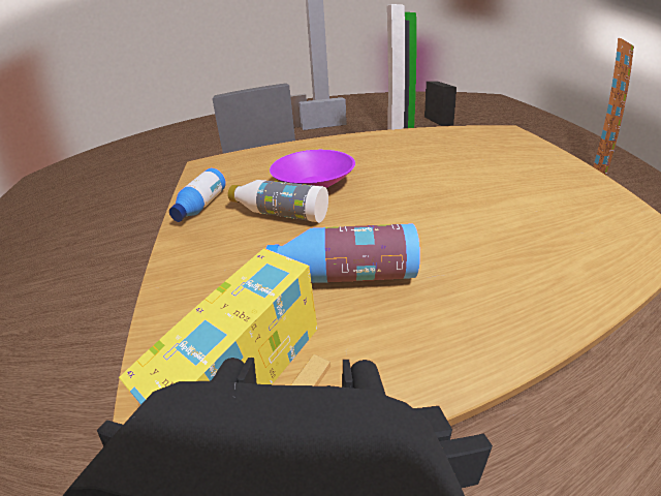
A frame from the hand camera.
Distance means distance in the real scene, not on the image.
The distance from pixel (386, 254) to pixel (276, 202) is 21.0 cm.
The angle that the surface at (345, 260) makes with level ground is 64 degrees.
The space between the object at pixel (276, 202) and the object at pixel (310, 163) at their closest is 0.8 cm.
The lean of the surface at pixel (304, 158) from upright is 46 degrees.
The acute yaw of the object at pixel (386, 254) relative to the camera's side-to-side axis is 0 degrees.
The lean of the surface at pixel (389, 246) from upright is 50 degrees.
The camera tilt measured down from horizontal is 38 degrees.
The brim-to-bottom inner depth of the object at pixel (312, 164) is 3.8 cm.
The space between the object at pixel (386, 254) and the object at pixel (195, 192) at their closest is 20.7 cm.
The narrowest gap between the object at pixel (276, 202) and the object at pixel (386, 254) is 6.9 cm.
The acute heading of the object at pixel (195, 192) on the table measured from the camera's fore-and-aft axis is 17 degrees.
